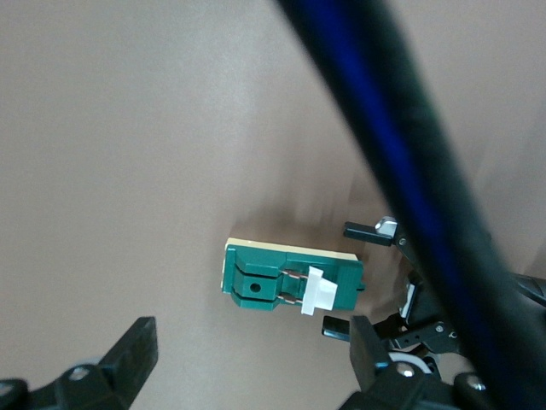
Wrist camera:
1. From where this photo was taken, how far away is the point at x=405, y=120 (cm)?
25.6 cm
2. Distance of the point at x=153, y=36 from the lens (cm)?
25.7 cm
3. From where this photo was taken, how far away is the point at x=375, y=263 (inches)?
12.0 in
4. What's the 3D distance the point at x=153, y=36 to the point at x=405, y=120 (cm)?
20.8 cm
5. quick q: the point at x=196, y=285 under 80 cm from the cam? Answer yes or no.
yes
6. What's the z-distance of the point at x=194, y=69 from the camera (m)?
0.263 m
